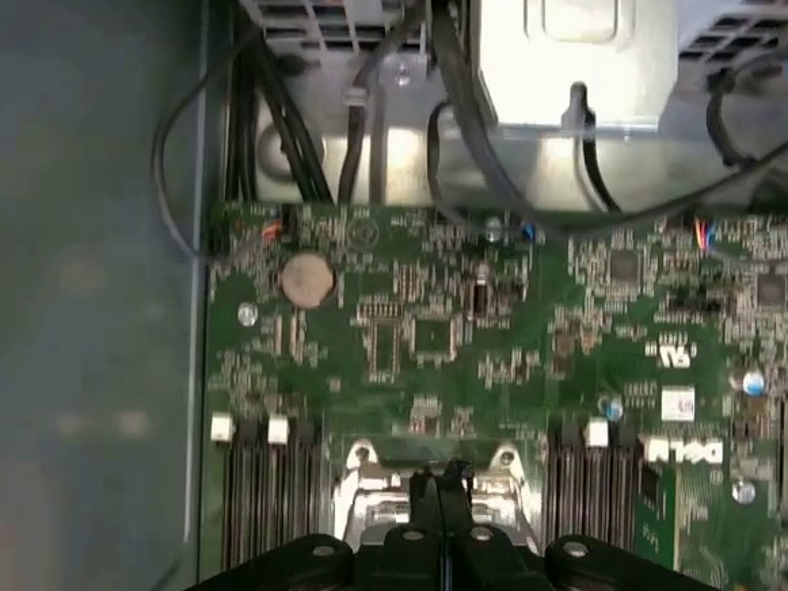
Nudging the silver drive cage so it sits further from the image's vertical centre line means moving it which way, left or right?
right
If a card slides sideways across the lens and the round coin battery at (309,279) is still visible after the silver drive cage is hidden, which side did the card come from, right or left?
right
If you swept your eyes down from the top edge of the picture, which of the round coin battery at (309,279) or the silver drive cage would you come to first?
the silver drive cage
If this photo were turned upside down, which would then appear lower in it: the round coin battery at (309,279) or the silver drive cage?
the silver drive cage
